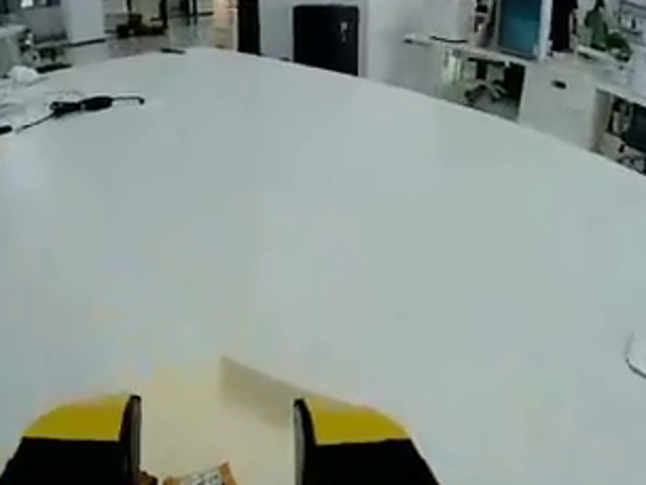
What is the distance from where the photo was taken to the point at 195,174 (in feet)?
1.898

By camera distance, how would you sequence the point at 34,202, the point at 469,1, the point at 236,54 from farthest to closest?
the point at 469,1
the point at 236,54
the point at 34,202

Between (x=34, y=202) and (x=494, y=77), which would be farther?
(x=494, y=77)

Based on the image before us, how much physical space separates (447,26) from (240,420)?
8.144ft

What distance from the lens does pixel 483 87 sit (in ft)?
13.893

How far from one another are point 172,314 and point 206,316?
1.11 inches

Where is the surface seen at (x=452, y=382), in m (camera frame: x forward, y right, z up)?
(0.316, 0.100, -0.104)

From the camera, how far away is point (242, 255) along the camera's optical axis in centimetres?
43.0

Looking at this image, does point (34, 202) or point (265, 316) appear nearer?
point (265, 316)

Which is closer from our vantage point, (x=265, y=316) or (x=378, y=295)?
(x=265, y=316)

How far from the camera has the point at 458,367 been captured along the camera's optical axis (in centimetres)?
33.0

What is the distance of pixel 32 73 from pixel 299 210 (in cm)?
106.1

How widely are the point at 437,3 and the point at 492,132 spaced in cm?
179.4

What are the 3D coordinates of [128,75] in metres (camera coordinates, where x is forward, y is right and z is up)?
(1.128, -0.546, 0.482)

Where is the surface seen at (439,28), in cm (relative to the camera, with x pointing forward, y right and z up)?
(228.2, 71.7, 117.2)

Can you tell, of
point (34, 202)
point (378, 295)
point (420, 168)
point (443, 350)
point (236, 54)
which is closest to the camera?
point (443, 350)

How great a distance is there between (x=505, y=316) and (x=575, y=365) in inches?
3.27

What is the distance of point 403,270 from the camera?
43.3cm

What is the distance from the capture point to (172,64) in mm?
1255

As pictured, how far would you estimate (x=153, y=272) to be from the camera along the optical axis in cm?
39.2

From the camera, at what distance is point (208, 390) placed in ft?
0.892

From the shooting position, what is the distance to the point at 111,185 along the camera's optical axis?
1.743 feet

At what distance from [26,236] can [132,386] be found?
257 mm
